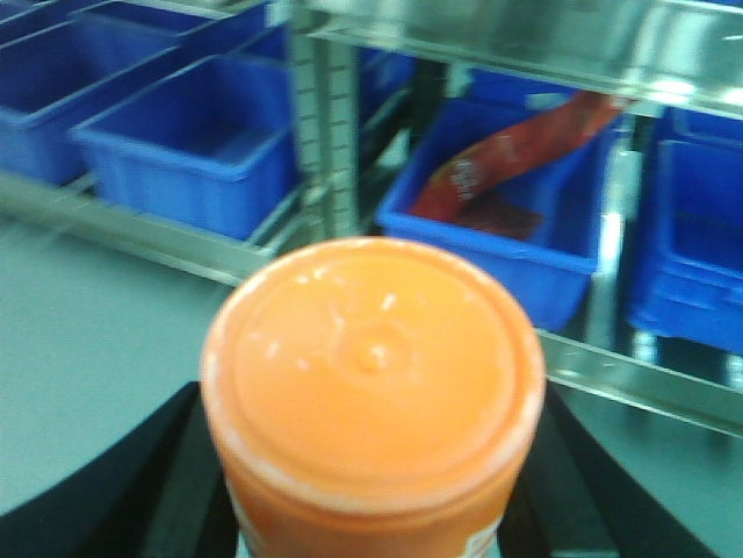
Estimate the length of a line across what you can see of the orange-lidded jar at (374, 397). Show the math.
Physical size ~ 5.1 cm
Edges: (202, 397), (543, 397)
Size in pixels = 543 - 202 = 341 px
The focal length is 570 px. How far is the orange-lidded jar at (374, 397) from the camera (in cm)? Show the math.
Distance from the camera = focal length * physical size / size in pixels = 570 * 5.1 / 341 = 8.5 cm
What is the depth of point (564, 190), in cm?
127.1
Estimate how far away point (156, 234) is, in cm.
127.1
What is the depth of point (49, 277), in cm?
136.2
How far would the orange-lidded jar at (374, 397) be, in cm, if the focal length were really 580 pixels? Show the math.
Distance from the camera = focal length * physical size / size in pixels = 580 * 5.1 / 341 = 8.7 cm
